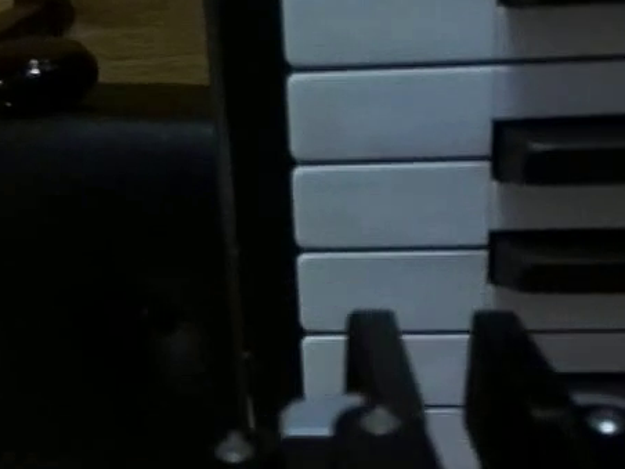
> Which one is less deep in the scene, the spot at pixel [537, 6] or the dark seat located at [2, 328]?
The spot at pixel [537, 6].
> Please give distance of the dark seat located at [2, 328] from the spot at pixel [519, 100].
44.5cm.
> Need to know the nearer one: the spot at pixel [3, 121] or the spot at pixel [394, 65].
The spot at pixel [394, 65].
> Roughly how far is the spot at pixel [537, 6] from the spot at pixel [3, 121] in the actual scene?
40.6cm.
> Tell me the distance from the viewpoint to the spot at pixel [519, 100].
24.2cm.
